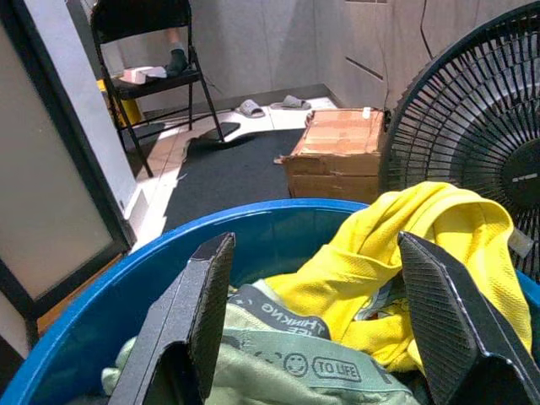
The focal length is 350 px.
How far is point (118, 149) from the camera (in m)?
1.164
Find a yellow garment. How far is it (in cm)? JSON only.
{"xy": [336, 284], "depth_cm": 26.5}
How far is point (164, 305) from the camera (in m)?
0.078
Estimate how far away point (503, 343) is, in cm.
6.8
